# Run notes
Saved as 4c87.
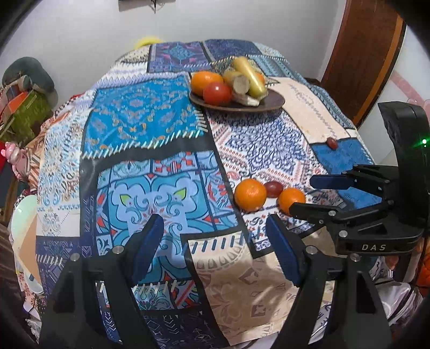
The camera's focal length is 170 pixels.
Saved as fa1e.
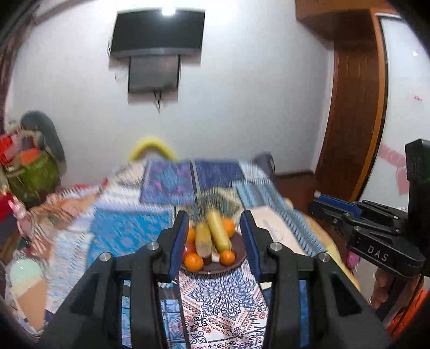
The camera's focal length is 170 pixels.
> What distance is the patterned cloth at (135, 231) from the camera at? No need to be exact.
About 15 inches
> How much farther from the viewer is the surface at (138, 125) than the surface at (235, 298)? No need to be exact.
About 37 inches
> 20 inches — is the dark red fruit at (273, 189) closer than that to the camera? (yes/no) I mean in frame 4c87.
Yes
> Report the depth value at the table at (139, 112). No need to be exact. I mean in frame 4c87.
About 10 inches
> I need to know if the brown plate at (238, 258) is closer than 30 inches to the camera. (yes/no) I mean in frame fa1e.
Yes
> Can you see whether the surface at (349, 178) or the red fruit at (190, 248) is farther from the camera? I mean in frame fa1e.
The surface at (349, 178)
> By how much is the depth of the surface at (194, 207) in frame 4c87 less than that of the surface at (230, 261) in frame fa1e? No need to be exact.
5 inches
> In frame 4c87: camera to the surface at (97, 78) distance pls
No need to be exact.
About 36 inches
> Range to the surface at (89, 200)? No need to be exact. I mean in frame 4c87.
About 7 inches
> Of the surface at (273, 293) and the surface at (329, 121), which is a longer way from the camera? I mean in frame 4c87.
The surface at (329, 121)
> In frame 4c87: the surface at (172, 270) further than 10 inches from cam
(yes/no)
No
